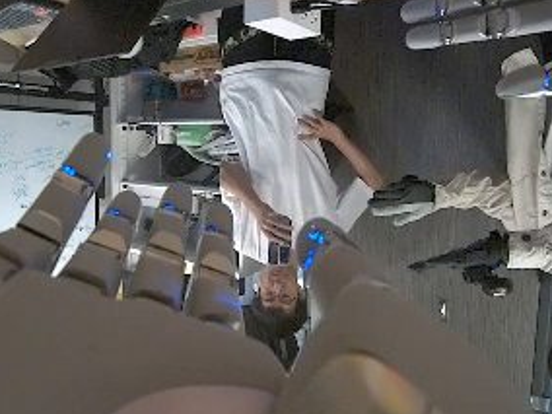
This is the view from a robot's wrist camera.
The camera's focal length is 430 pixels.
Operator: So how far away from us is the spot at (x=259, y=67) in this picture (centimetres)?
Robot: 168.2 centimetres
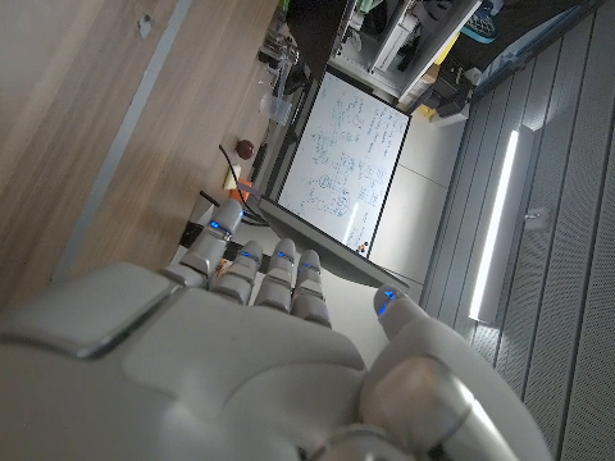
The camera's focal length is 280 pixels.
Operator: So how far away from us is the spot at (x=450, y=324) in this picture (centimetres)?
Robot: 199.1 centimetres
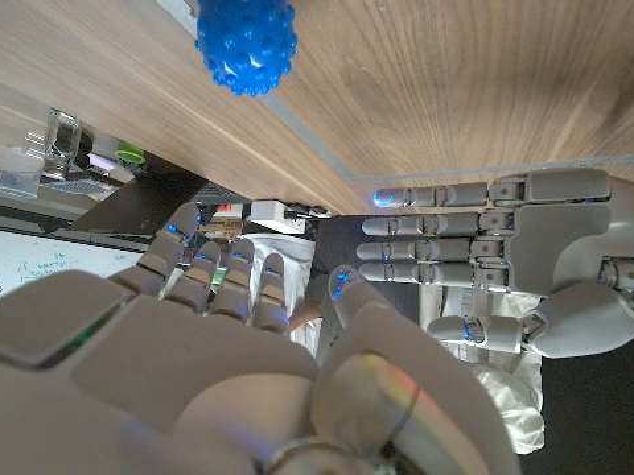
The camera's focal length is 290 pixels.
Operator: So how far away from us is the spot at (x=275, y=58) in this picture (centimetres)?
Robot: 17.0 centimetres
